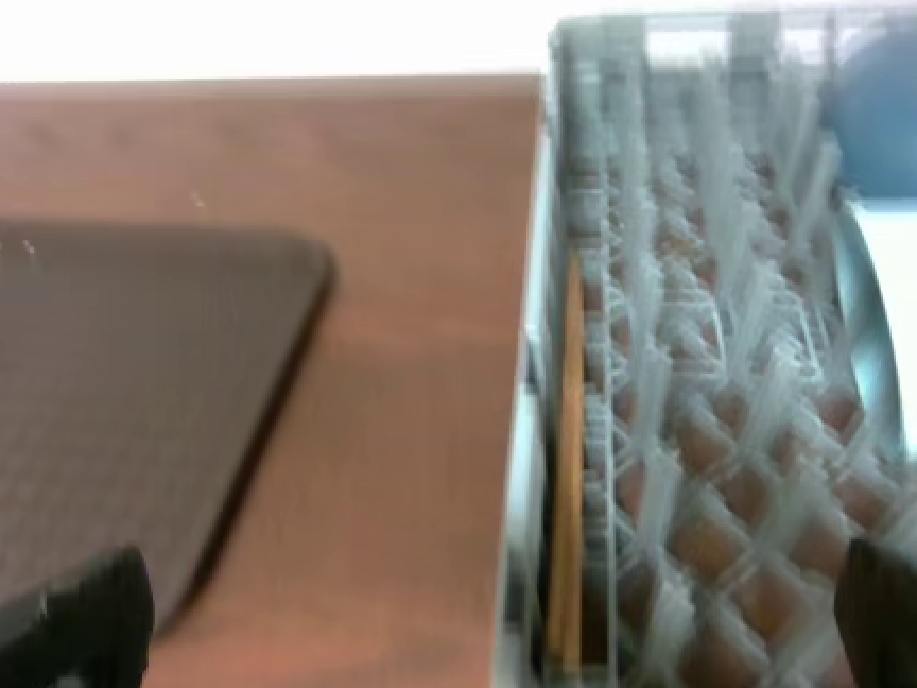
Q: How far is the fingertip position from the brown serving tray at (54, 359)?
A: ~17.6 inches
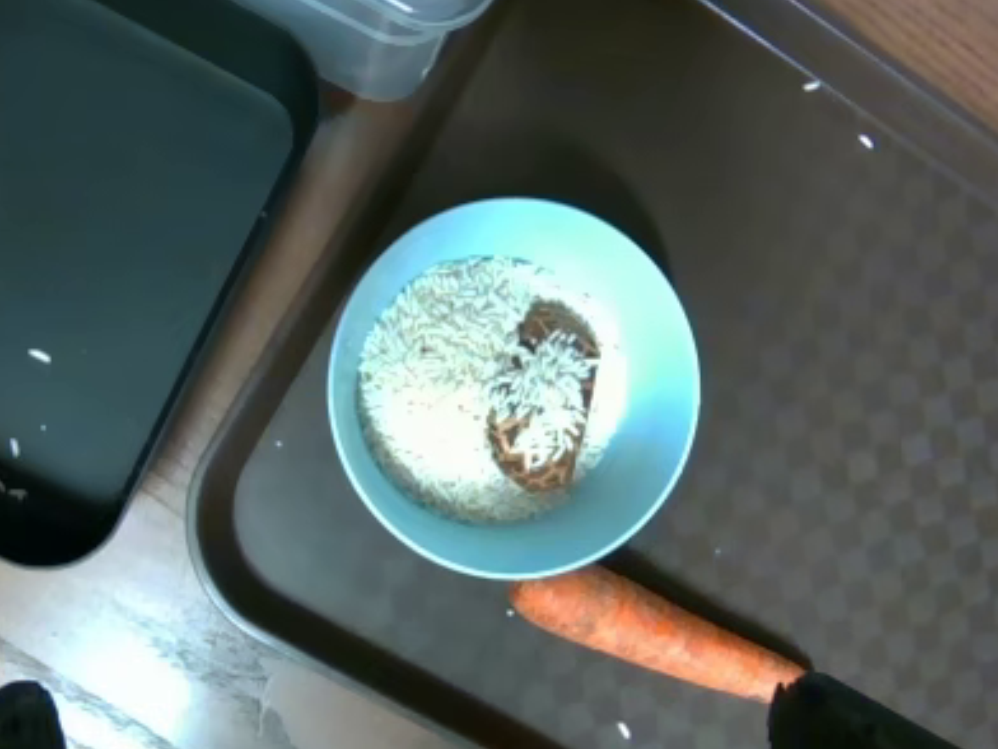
Q: How far is the fingertip position from the carrot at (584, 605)?
A: ~7.9 inches
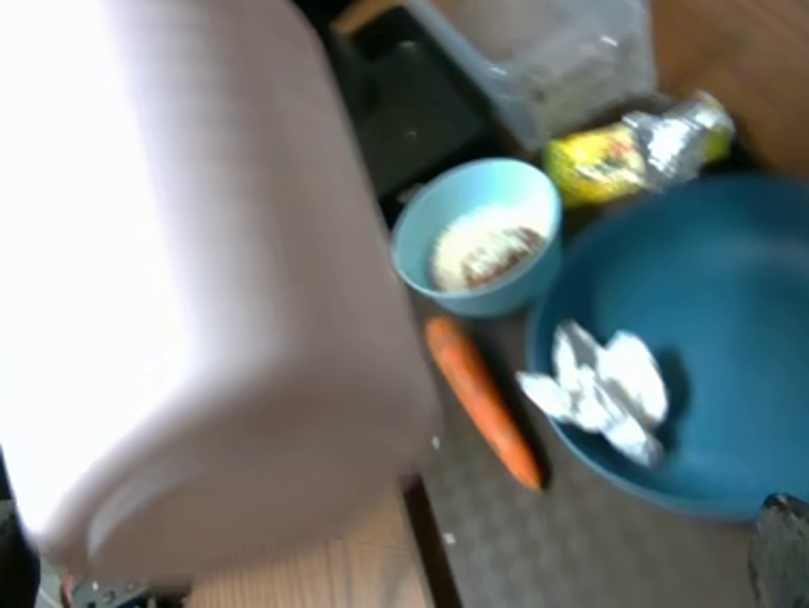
Q: How far is the fingertip position from the carrot?
A: ~13.9 inches
